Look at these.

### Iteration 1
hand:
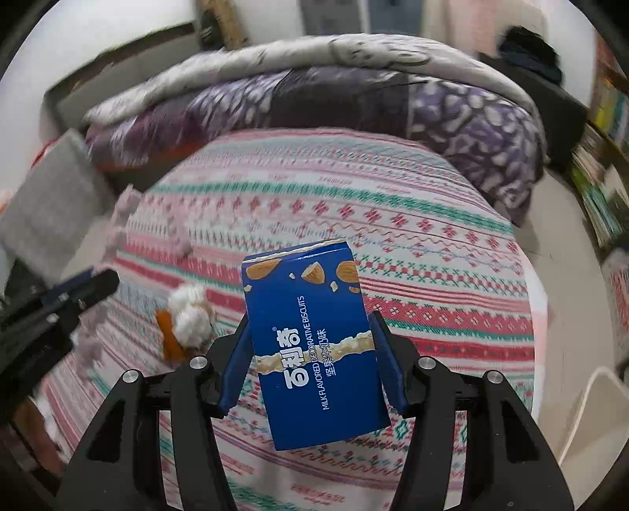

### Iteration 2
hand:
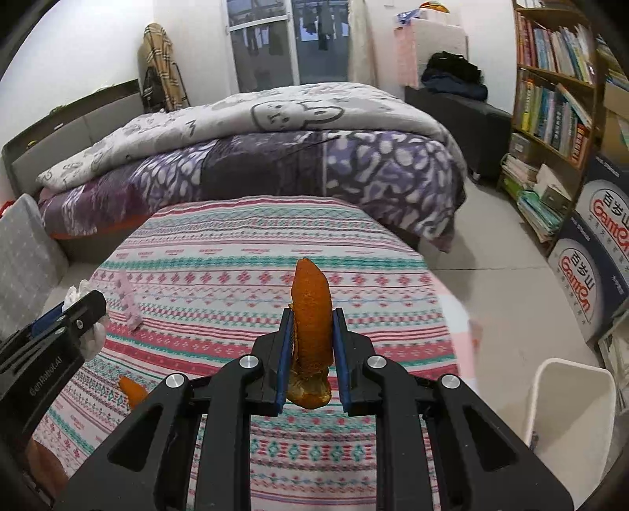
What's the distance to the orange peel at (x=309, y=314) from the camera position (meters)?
Approx. 0.110 m

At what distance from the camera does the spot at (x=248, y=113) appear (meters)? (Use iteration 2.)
Approx. 0.483 m

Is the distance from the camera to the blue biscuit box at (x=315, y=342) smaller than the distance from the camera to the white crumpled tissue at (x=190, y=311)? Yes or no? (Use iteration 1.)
Yes

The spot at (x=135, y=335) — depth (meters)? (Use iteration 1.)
Approx. 0.206 m

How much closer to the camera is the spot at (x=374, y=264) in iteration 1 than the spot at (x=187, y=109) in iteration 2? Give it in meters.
1.224 m

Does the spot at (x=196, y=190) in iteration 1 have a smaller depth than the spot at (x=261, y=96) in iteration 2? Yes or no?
Yes

